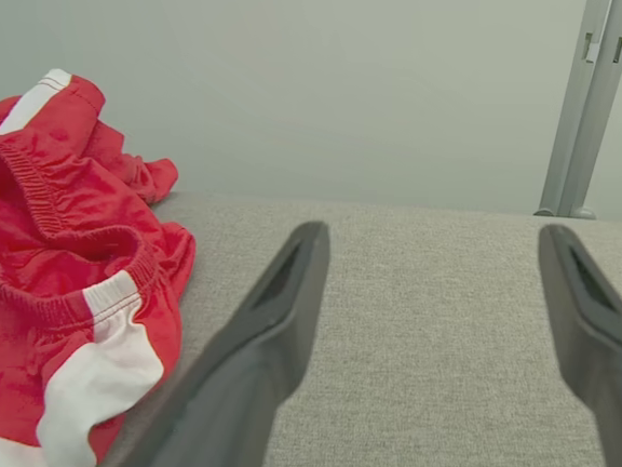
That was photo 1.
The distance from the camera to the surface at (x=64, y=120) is 402 millimeters.
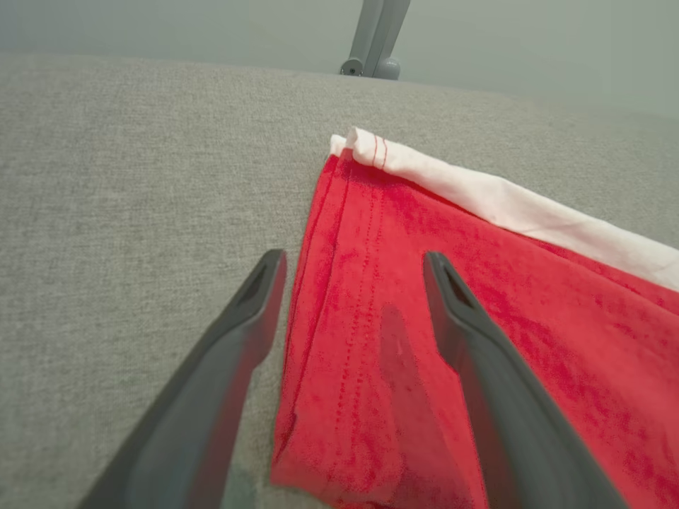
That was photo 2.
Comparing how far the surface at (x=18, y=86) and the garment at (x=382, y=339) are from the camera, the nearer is the garment at (x=382, y=339).
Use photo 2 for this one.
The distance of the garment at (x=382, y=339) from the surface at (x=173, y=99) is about 168 millimeters.
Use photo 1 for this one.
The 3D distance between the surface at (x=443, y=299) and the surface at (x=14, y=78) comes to 685 millimeters.
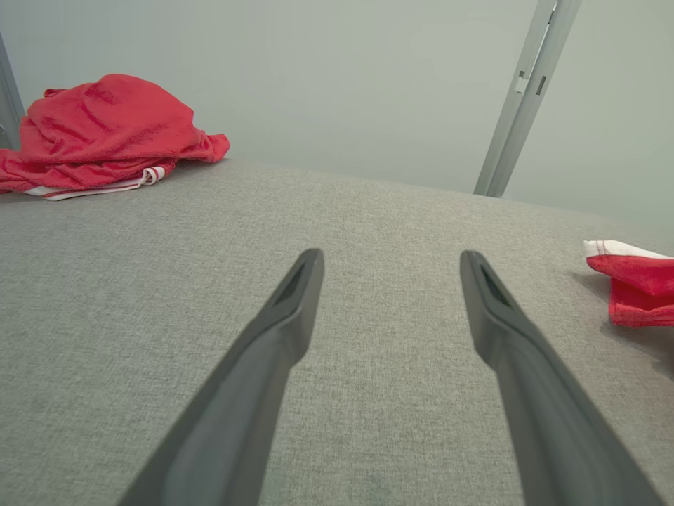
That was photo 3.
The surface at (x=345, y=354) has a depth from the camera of 214 millimeters.
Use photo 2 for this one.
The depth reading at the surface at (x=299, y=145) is 184 millimeters.
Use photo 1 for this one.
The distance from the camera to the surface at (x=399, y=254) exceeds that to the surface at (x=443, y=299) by 55 millimeters.
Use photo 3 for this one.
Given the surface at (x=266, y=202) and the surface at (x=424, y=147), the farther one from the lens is the surface at (x=424, y=147).
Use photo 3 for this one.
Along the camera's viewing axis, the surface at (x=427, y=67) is 608 millimeters out.
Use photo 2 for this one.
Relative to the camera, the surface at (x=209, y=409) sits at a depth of 62 millimeters.
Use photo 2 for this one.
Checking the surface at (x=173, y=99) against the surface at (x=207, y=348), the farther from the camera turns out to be the surface at (x=173, y=99).
